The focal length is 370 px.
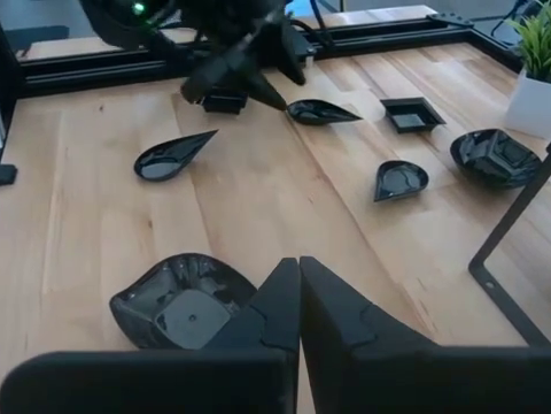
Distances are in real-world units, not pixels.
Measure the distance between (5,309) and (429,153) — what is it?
0.440 m

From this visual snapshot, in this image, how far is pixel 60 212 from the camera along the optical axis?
347 millimetres

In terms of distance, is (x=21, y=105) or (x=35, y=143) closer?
(x=35, y=143)

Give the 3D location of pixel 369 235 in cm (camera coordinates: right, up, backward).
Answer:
(8.6, -2.6, -34.5)

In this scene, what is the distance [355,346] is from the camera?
60mm

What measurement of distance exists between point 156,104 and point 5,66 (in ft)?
0.607

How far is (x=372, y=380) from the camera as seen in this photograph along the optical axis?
0.053m

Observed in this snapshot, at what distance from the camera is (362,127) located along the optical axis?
46.4 cm

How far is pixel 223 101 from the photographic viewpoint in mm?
472

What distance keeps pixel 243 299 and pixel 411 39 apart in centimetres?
55.8

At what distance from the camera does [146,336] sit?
248mm

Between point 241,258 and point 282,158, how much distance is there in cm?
14.3

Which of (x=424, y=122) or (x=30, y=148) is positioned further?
(x=424, y=122)

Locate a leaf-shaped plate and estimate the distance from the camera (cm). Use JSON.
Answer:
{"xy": [181, 301], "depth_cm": 26.7}

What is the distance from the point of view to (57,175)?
38.2 centimetres

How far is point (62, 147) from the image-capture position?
41.4 centimetres

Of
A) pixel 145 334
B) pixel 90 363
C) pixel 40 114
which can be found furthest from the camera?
pixel 40 114

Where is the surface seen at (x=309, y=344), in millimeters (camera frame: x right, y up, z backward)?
(8, -32, -88)
